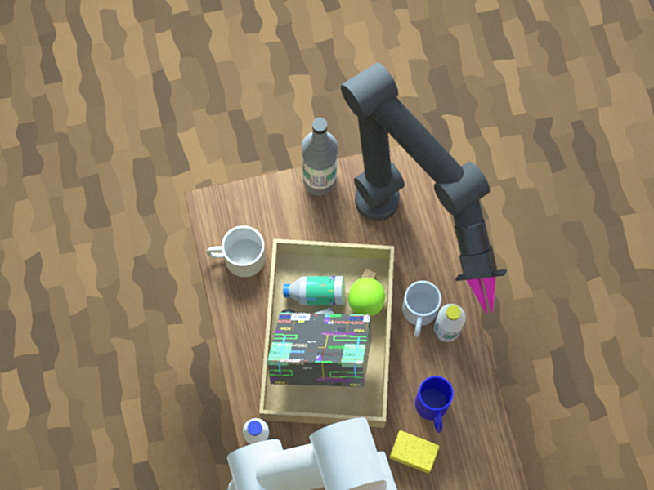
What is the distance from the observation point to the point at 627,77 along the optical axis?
11.813 feet

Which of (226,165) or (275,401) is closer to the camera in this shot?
(275,401)

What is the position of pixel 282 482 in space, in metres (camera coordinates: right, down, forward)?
(-0.074, 0.396, 2.068)

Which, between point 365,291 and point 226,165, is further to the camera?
point 226,165

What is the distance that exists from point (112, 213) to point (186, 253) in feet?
0.794

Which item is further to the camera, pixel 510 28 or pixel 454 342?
pixel 510 28

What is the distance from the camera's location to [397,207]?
9.032 ft

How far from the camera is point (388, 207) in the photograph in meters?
2.736

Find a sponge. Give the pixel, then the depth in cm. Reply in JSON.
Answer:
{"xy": [414, 452], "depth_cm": 255.6}

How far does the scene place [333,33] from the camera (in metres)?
3.642

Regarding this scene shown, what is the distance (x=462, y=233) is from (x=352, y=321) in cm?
30.4

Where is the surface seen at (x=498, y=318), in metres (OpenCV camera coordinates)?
(0.465, 0.201, 3.363)

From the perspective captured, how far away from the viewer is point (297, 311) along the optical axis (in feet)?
8.830

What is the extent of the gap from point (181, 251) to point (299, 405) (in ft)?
3.032

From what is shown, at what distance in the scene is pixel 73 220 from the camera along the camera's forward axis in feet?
11.315

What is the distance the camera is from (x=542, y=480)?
3.223 metres

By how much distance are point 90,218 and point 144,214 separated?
150mm

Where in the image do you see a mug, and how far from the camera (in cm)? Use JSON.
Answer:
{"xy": [434, 399], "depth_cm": 262.9}

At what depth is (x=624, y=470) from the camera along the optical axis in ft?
10.604
